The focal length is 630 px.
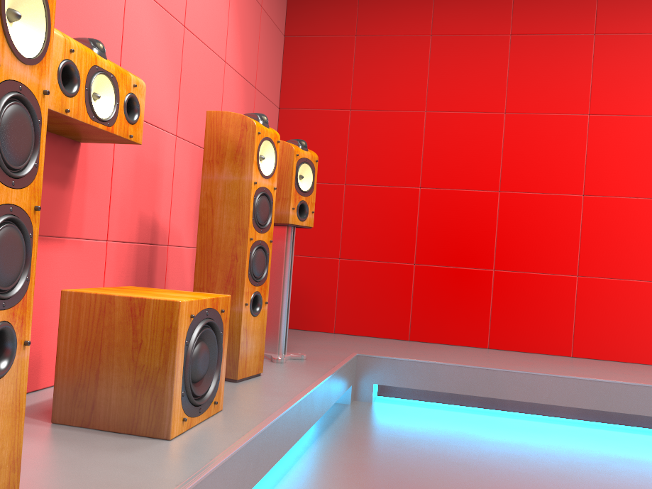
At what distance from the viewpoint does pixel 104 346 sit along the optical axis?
1.65m

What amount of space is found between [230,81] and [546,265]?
2.21m

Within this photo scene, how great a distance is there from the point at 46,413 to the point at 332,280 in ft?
8.50

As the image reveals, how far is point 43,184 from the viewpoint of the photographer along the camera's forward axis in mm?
1991

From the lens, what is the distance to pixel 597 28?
12.8 ft

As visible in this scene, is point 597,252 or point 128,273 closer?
point 128,273

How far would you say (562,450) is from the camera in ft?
8.82

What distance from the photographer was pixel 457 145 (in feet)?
13.4

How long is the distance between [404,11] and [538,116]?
111 centimetres

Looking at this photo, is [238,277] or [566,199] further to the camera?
[566,199]

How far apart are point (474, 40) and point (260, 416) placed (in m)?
3.06

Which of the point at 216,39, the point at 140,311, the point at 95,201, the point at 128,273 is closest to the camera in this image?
the point at 140,311

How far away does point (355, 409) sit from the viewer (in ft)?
10.4

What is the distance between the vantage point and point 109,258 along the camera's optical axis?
239 cm

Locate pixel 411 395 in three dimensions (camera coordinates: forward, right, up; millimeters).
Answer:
(3480, 476, -839)

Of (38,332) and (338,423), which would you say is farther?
(338,423)

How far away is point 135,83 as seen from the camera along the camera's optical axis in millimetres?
2052

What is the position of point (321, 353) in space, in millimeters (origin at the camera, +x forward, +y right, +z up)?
(3291, -22, -570)

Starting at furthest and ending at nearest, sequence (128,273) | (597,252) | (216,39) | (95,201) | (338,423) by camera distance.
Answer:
(597,252)
(216,39)
(338,423)
(128,273)
(95,201)

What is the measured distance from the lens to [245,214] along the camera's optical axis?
2.39 meters

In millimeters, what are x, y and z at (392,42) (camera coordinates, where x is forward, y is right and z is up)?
(4185, 441, 1332)

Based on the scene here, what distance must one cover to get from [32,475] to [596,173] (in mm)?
3559

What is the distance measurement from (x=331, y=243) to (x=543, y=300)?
4.59 feet
